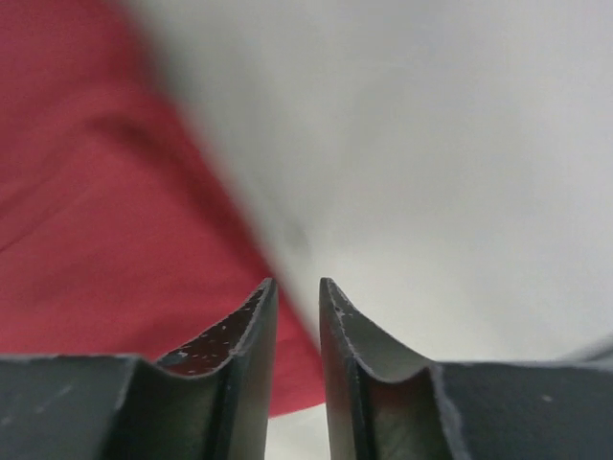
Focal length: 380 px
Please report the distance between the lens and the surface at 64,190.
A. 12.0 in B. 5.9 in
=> B. 5.9 in
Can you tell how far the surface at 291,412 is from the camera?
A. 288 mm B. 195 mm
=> B. 195 mm
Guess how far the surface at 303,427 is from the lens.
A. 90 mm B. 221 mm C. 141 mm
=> B. 221 mm
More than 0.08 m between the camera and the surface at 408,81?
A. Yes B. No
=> A. Yes
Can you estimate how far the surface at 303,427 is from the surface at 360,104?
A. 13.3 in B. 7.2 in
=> B. 7.2 in
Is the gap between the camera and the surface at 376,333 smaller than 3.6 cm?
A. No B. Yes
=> A. No
